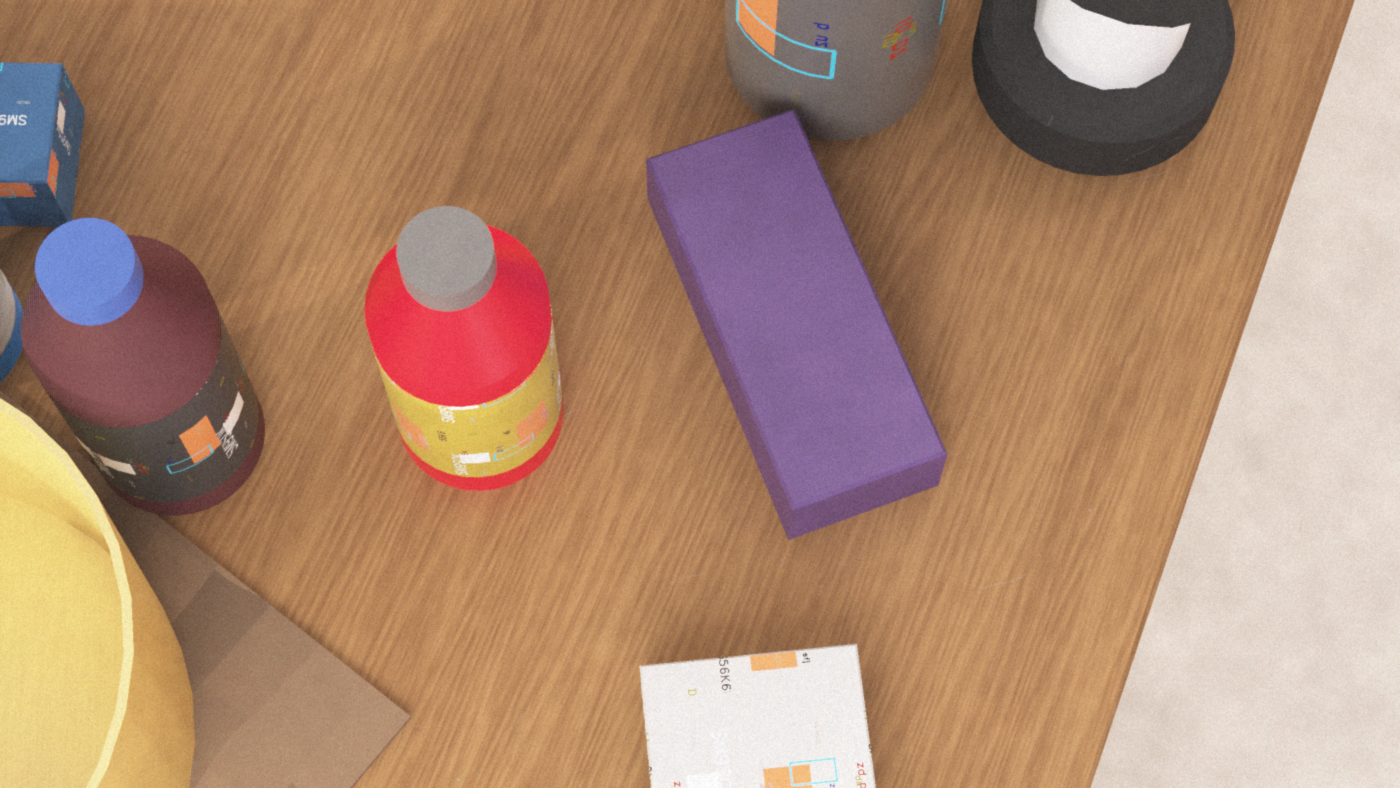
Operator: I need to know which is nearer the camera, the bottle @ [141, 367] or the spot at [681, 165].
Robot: The bottle @ [141, 367].
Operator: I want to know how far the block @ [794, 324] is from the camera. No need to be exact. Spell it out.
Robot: Eight hundred sixty-seven millimetres.
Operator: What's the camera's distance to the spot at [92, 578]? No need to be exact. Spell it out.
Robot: Eight hundred sixty-two millimetres.
